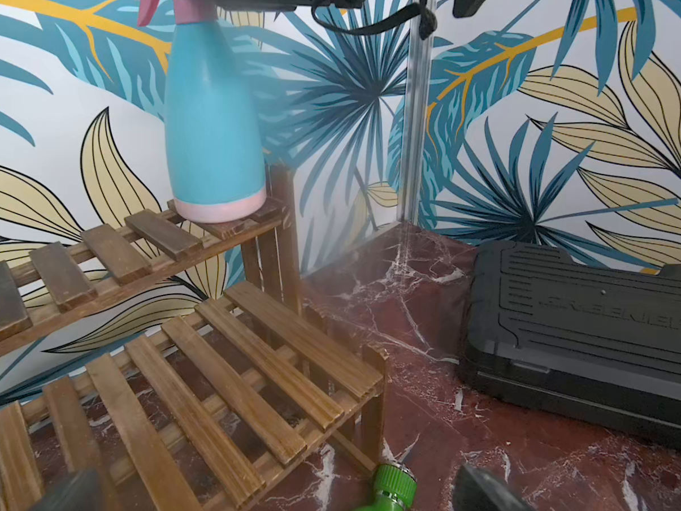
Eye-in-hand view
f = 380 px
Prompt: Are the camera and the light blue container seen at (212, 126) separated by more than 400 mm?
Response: No.

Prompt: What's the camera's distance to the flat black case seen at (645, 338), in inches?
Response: 19.7 in.

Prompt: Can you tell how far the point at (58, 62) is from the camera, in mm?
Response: 381 mm.

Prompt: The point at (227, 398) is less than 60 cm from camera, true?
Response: Yes.

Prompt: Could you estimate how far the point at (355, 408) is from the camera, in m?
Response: 0.320 m.

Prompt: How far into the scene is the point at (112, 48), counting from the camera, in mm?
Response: 420 mm.

